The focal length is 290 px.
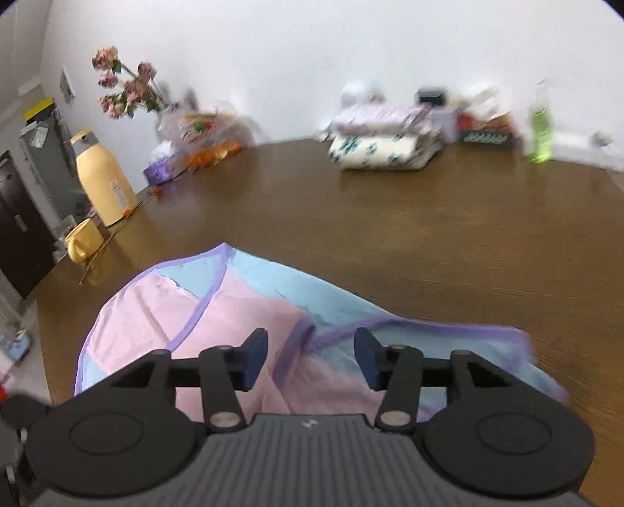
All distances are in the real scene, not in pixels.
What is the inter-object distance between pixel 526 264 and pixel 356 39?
55.7cm

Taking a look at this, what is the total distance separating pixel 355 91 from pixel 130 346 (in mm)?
582

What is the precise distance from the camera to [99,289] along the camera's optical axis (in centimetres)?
44.4

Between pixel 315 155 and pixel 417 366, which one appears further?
pixel 315 155

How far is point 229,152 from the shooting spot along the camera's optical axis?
822mm

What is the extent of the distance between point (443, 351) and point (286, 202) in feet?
1.067

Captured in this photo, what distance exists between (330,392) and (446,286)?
129 mm

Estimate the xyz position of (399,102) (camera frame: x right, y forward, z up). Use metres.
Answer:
(0.184, 0.537, 0.351)

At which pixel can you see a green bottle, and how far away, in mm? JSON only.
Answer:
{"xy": [540, 133], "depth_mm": 315}

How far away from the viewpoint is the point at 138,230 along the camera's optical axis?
0.600 meters

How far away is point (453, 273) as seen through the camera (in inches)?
9.31

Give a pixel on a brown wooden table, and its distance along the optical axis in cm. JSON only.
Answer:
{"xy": [429, 234], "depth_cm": 28.4}

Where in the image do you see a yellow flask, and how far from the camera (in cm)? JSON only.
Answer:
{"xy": [103, 179], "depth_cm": 67.0}

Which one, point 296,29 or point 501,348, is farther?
point 296,29

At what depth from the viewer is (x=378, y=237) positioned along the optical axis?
306 mm

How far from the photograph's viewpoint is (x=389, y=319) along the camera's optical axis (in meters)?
0.218

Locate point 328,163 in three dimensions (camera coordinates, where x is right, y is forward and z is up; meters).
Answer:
(0.027, 0.513, 0.189)

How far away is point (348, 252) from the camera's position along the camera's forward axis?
0.303 metres

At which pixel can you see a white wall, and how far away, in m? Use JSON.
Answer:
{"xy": [293, 59], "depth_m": 0.583}

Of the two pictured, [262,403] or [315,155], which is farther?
[315,155]

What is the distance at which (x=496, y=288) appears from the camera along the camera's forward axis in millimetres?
209

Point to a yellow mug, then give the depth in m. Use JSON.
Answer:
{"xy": [84, 244], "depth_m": 0.584}
